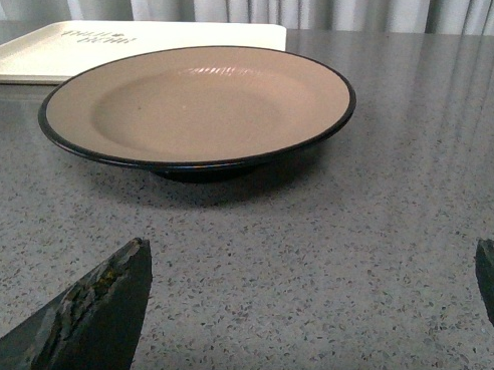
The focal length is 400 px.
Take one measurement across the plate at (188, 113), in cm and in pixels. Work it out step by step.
Physical size ≈ 20.9 cm
Opposite edges: (39, 123), (355, 104)
Apparent size = √((355 - 39)² + (123 - 104)²) = 317 px
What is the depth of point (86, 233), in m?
0.234
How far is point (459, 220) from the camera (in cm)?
24.8
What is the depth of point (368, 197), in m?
0.269
